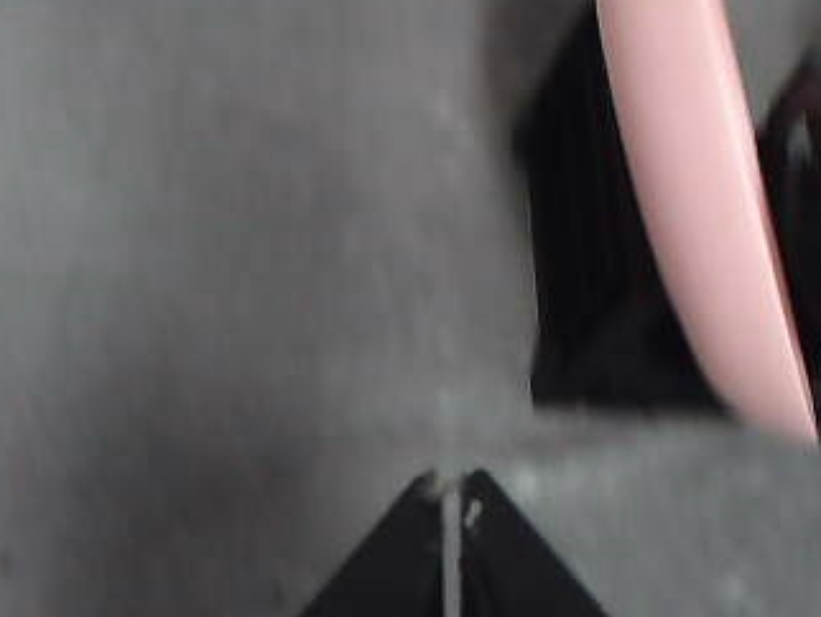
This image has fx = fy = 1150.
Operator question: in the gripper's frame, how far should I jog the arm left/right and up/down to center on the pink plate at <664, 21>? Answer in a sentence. Move the gripper 5.1 cm right and 2.0 cm up.
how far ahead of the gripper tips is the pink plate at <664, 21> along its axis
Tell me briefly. 18.0 cm forward.
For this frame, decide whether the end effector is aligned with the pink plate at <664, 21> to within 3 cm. no
